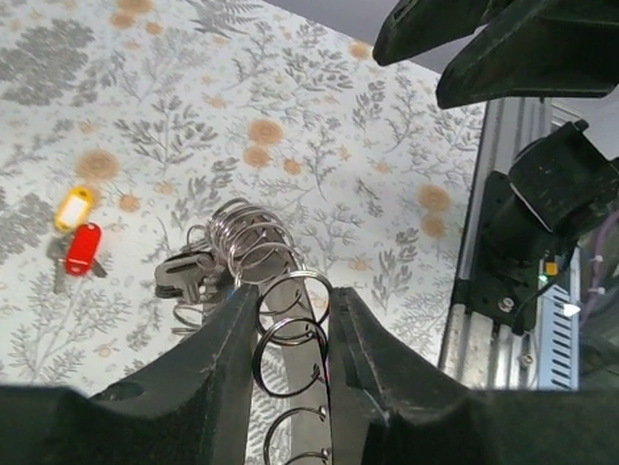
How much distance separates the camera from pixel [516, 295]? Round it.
20 in
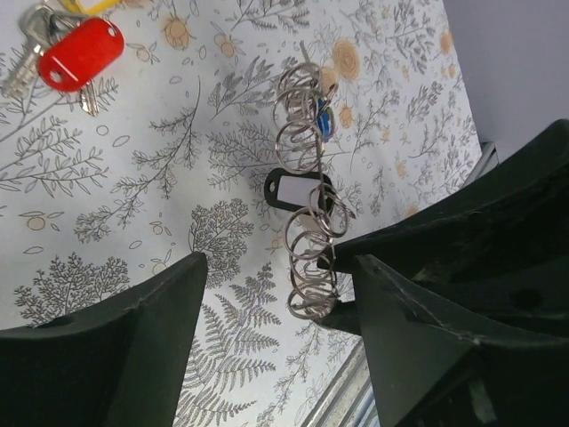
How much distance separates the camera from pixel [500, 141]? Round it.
23 in
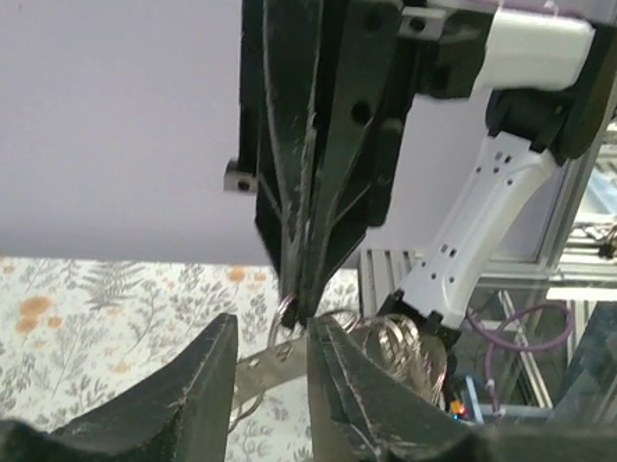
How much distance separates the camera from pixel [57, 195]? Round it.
34 in
